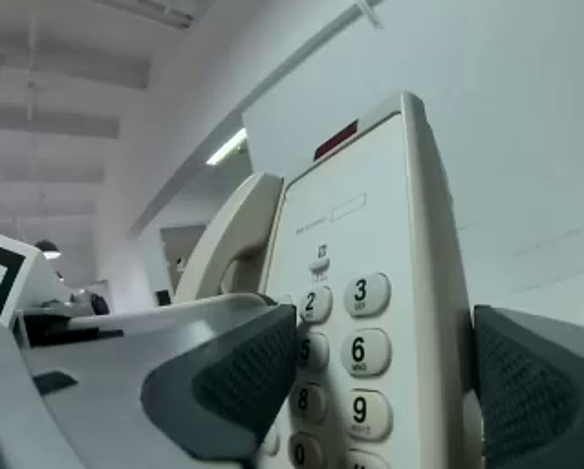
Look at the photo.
Of the surface at [345, 103] and the surface at [361, 149], which sits deeper in the scene?
Answer: surface at [345, 103]
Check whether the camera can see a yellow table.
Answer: no
